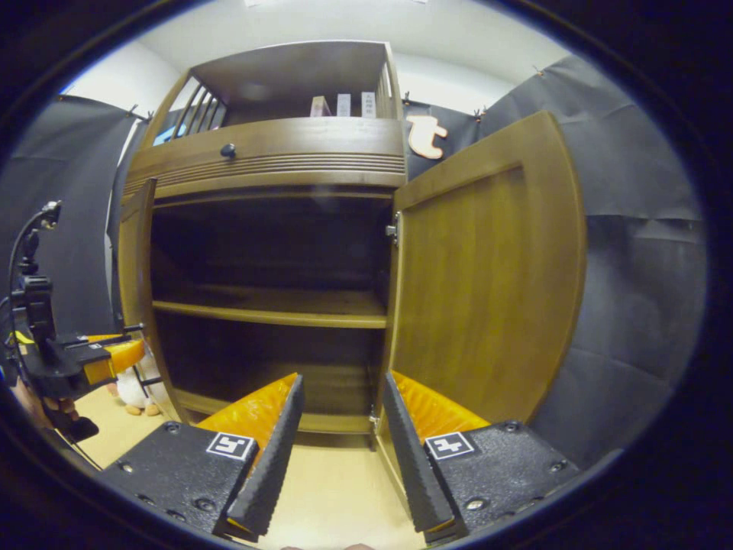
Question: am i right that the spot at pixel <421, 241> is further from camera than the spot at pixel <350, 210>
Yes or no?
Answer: no

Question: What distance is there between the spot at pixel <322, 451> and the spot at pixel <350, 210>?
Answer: 66.6 cm

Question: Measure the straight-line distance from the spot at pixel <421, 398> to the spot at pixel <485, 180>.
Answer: 16.4 cm

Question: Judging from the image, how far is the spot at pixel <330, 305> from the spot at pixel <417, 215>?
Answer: 27.9 cm

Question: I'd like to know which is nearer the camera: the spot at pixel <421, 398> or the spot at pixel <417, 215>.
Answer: the spot at pixel <421, 398>

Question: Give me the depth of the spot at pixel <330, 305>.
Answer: 47.6 cm

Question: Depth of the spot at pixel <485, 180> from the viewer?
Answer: 15.1 cm

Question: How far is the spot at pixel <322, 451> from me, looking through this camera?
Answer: 45.3 cm

